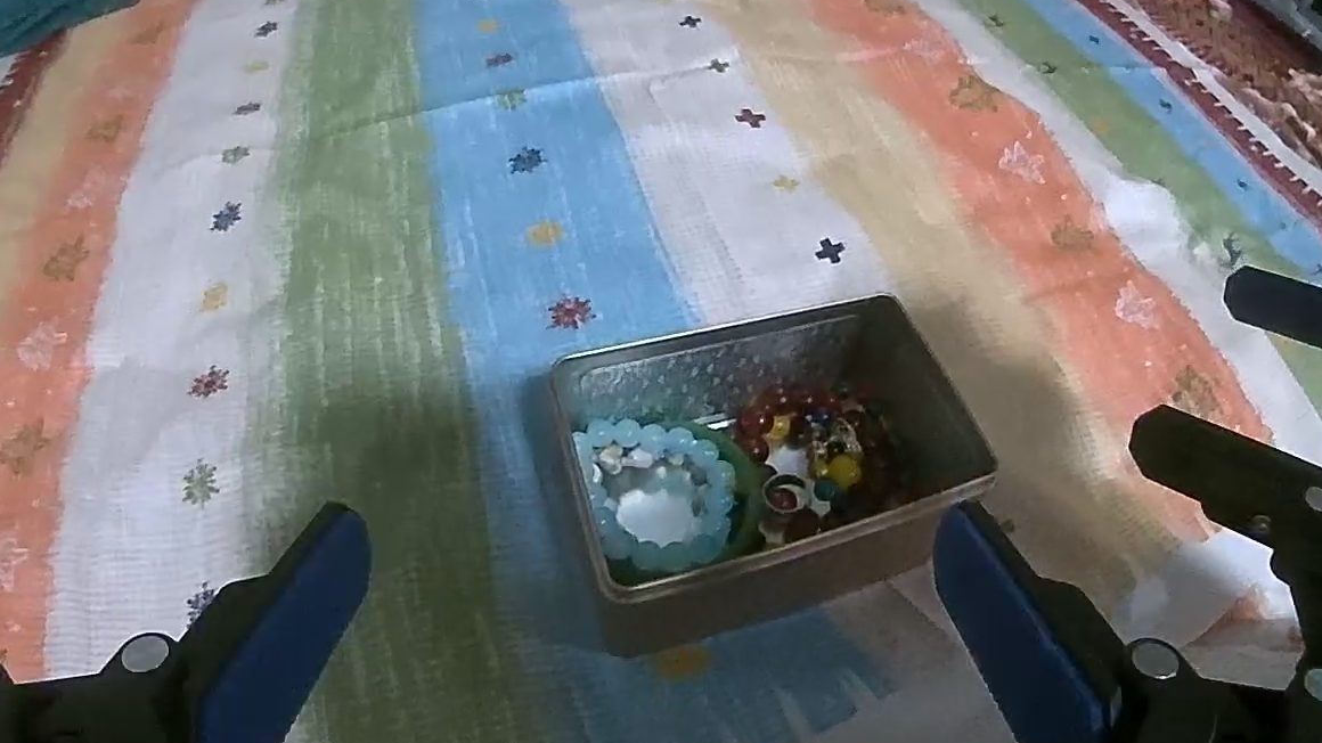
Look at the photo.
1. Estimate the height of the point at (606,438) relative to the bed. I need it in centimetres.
approximately 1.5 cm
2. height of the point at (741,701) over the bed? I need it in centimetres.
approximately 1.8 cm
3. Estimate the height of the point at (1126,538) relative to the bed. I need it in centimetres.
approximately 1.9 cm
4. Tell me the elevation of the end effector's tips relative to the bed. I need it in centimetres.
approximately 14.2 cm
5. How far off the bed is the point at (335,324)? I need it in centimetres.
approximately 0.0 cm
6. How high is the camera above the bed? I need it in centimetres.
approximately 26.8 cm
